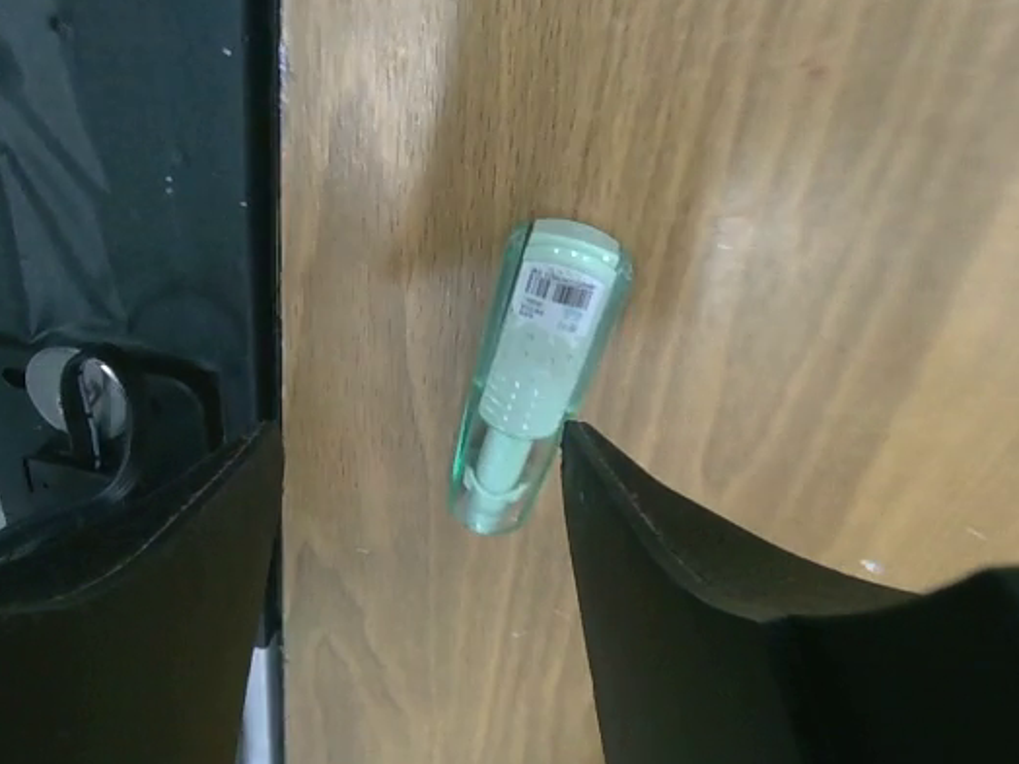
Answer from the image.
How far back from the lens is the black base rail? Tell me briefly.

Maybe 6.9 in.

How much is the width of the translucent green highlighter? Tell me briefly.

Maybe 1.0 in.

